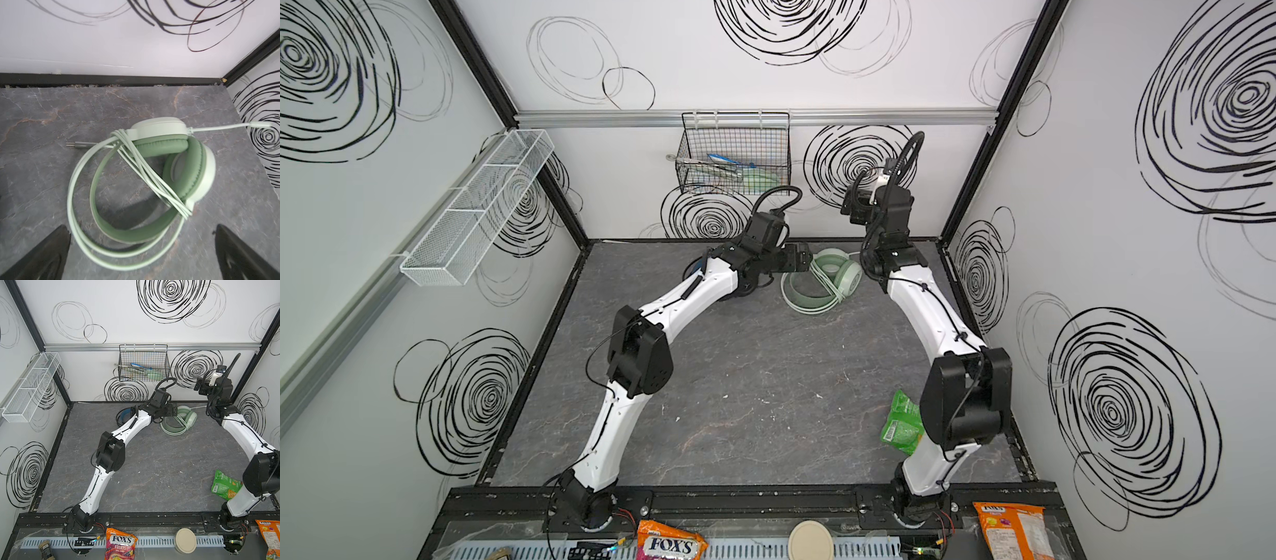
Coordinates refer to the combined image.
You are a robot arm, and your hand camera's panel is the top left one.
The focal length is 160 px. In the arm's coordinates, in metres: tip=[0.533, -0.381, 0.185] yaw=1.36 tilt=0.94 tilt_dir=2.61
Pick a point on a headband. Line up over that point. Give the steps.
Headband: pixel (125, 235)
Spot straight below the gripper: (99, 222)
Offset right in the image ≈ 0.036 m
Offset up in the image ≈ -0.015 m
Image right, in the arm's axes = (cos(yaw), sin(yaw)) = (cos(1.36), sin(1.36)) = (0.209, 0.978)
Image up, in the arm's axes = (-sin(yaw), cos(yaw)) = (-0.978, 0.209)
Move = offset right × image right + offset up × image up = 0.036 × (0.209, 0.978) + (-0.015) × (-0.978, 0.209) = (0.022, 0.032) m
Goal = tip + move = (0.533, -0.381) + (0.022, 0.032) = (0.555, -0.349) m
Length of the move = √(0.022² + 0.032²) = 0.039 m
Lined up before moving (within 0.02 m)? 0.039 ≥ 0.02, so no
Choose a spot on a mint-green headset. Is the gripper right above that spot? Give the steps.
Mint-green headset: pixel (193, 167)
Spot straight below the gripper: (99, 222)
Offset right in the image ≈ 0.116 m
Offset up in the image ≈ 0.068 m
Image right, in the arm's axes = (cos(yaw), sin(yaw)) = (cos(1.36), sin(1.36)) = (0.209, 0.978)
Image up, in the arm's axes = (-sin(yaw), cos(yaw)) = (-0.978, 0.209)
Move = offset right × image right + offset up × image up = 0.116 × (0.209, 0.978) + 0.068 × (-0.978, 0.209) = (-0.042, 0.128) m
Goal = tip + move = (0.533, -0.381) + (-0.042, 0.128) = (0.491, -0.253) m
Length of the move = √((-0.042)² + 0.128²) = 0.135 m
Lined up (within 0.02 m)? 0.135 ≥ 0.02, so no
